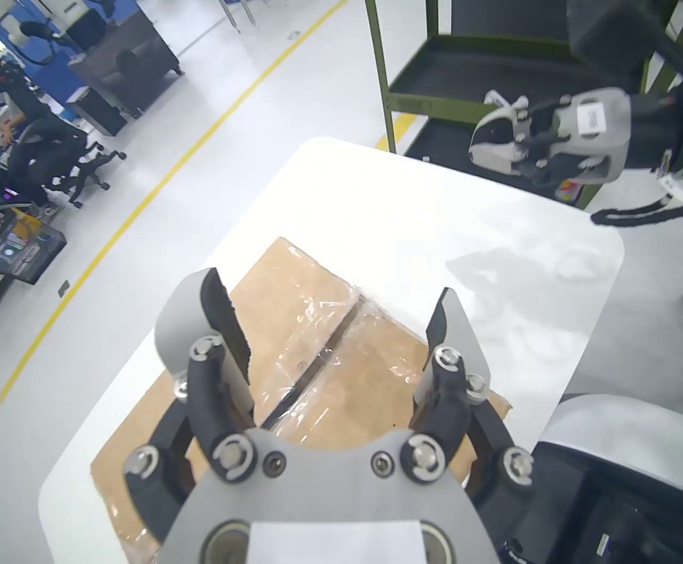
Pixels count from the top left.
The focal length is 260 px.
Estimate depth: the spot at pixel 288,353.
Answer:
Approximately 21.3 centimetres.
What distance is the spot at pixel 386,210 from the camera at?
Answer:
Looks like 44.0 centimetres.
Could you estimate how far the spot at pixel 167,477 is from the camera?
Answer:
6.6 centimetres from the camera.
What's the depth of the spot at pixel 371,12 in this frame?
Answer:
Around 59.5 centimetres.
